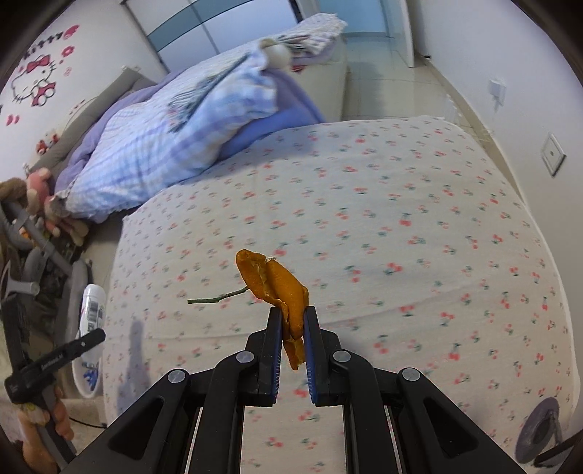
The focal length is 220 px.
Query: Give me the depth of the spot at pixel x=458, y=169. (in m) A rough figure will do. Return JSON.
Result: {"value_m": 0.24}
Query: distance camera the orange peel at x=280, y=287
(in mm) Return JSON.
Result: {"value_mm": 115}
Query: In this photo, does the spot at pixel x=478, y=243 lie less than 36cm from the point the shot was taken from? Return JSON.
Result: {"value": true}
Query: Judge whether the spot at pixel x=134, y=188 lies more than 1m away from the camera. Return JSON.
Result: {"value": false}
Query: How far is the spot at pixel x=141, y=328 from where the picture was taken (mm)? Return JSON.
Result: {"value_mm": 273}
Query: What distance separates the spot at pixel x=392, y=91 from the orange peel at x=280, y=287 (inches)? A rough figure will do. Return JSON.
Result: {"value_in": 56}
